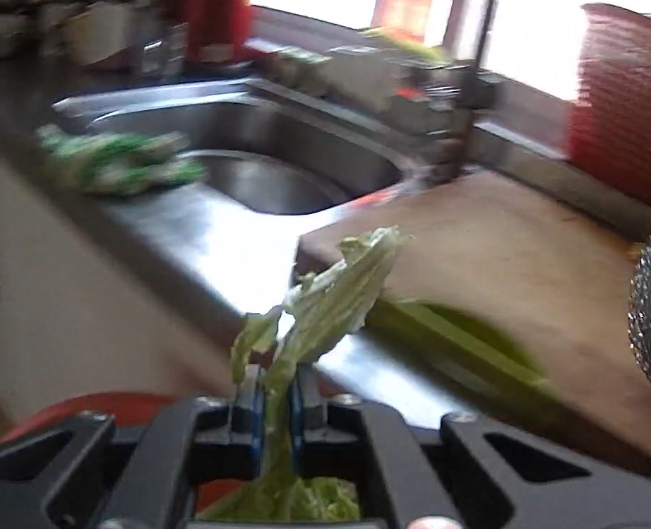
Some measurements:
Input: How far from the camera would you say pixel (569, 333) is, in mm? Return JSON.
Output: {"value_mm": 317}
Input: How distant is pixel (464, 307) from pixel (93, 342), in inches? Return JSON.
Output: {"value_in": 14.1}
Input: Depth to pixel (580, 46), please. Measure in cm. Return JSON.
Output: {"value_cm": 56.1}
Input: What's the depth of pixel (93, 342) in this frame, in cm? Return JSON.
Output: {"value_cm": 48.0}
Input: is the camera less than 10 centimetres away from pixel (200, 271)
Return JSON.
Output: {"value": false}
